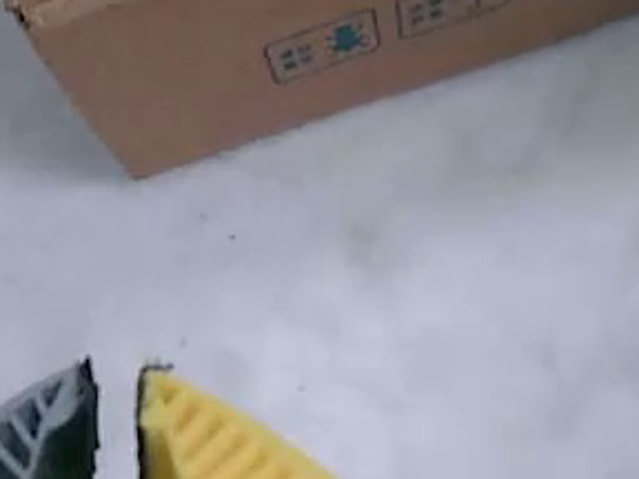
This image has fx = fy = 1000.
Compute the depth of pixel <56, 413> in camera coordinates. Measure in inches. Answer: 4.4 inches.
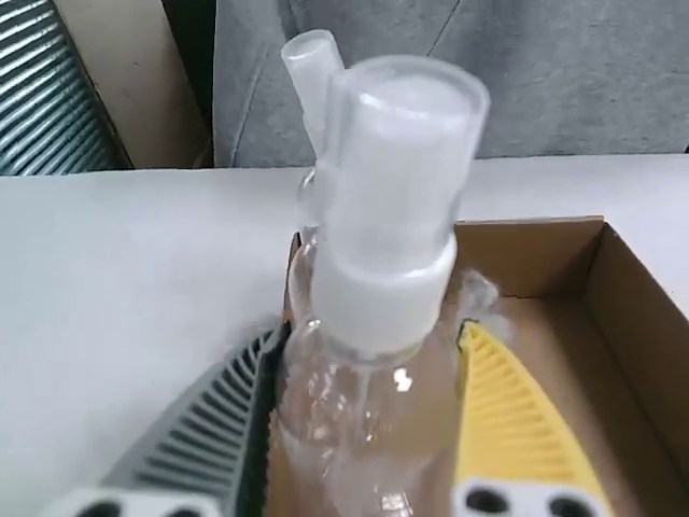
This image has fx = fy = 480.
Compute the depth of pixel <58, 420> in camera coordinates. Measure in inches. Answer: 8.7 inches.
